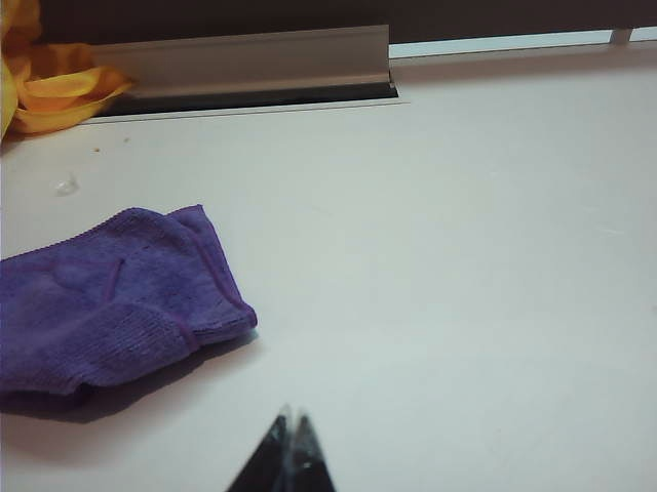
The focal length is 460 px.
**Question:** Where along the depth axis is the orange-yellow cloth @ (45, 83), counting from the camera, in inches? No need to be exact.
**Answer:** 20in.

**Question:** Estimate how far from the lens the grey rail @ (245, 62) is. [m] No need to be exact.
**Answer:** About 0.58m.

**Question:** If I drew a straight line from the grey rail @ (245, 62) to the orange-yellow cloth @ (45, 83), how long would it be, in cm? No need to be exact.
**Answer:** The distance is about 22cm.

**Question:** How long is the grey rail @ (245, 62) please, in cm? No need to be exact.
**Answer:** Looks like 32cm.

